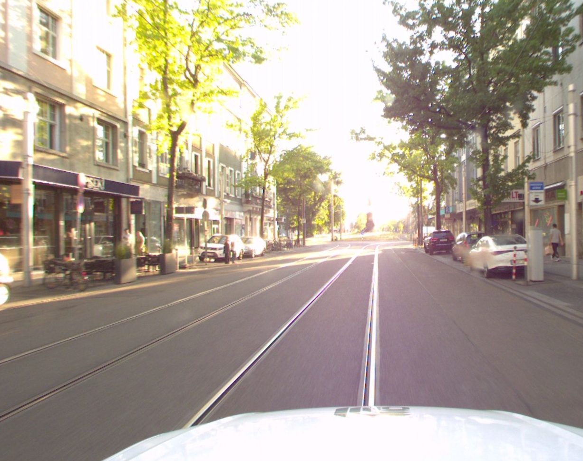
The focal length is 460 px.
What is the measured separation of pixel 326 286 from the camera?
13692 millimetres

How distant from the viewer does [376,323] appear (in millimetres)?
7856

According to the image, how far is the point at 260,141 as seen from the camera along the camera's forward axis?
3950 cm

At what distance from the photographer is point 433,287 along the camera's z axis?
12.6 metres

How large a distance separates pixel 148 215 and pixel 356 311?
79.5 feet

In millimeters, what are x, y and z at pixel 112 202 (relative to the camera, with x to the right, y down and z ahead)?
(-9227, -1427, 26515)

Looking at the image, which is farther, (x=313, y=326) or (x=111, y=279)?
(x=111, y=279)

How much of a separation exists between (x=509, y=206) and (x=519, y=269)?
55.8ft

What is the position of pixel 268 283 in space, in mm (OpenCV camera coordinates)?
(-593, 1661, 14918)

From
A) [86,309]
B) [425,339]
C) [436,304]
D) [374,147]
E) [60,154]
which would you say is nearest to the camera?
[425,339]

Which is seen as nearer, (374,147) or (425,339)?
(425,339)

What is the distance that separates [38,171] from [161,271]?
5.70 m

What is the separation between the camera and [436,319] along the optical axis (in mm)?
7808

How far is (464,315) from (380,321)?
1.70 m

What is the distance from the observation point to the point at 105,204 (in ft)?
88.6

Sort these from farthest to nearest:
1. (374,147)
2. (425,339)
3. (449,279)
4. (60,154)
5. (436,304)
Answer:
(374,147) → (60,154) → (449,279) → (436,304) → (425,339)

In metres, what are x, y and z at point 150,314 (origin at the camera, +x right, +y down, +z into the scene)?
(-2.63, 1.62, 9.56)

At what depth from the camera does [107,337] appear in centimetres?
764

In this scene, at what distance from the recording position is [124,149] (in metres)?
27.0

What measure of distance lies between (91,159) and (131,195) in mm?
2498

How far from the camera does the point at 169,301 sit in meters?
11.3

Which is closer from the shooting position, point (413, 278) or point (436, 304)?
point (436, 304)

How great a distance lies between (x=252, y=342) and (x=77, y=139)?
19.6m
